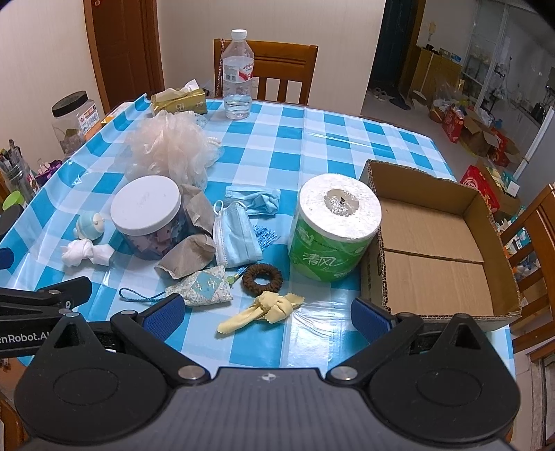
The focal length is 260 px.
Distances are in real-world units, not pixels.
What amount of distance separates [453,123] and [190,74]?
283.9cm

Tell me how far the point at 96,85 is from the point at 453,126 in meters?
3.37

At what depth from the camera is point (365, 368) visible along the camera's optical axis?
0.203 feet

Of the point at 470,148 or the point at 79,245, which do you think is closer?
the point at 79,245

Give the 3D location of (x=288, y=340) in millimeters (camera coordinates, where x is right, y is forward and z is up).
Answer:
(21, 276, -116)

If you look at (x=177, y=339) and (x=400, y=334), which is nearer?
(x=400, y=334)

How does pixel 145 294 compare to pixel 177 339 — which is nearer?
pixel 177 339

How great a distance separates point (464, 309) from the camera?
0.941 ft

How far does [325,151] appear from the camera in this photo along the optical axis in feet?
1.66

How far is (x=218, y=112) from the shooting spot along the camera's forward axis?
589 mm

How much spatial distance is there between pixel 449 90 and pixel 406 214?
3.56m

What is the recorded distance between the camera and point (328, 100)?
190.8 cm

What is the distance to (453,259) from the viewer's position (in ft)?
1.11

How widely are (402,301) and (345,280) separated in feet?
0.27

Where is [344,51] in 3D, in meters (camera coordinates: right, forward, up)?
(0.575, 1.548, 1.433)

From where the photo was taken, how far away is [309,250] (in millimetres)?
285

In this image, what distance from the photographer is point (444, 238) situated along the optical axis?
1.197 ft
